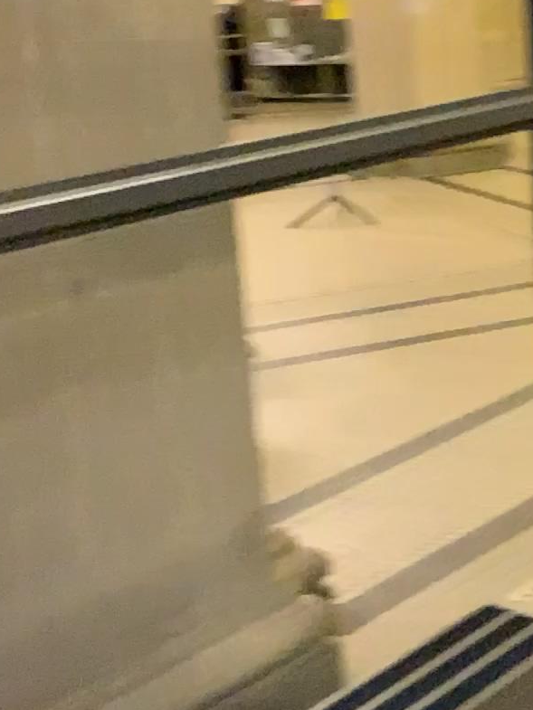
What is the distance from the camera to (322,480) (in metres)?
4.05

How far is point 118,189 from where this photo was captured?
2.00 metres

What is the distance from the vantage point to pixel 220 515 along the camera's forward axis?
112 inches

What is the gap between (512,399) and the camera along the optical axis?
472 centimetres

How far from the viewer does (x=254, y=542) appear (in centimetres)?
302

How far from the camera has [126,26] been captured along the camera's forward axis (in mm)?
2500

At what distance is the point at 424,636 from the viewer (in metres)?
3.17

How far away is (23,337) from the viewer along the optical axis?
2423mm
